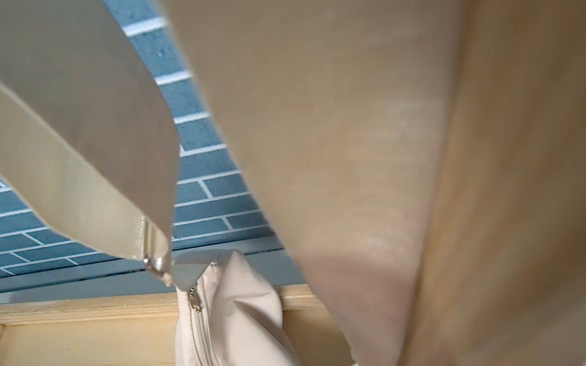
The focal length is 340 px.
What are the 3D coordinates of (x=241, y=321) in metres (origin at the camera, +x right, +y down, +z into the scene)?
(-0.054, 0.136, 0.335)

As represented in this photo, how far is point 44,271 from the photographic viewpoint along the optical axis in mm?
518

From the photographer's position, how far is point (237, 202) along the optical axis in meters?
0.425

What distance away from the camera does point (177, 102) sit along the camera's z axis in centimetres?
30.5

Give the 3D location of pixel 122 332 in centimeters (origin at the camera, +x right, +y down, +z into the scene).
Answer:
(-23.0, 18.8, 42.0)

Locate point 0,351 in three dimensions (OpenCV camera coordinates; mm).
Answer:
(-418, 223, 428)

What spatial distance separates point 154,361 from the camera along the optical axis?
1.292ft

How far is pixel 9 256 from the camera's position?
47.8 cm

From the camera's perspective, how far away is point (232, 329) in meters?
0.330

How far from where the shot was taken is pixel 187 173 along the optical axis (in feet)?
1.238

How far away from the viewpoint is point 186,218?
0.446m

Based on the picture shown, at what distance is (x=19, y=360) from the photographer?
41.8 centimetres
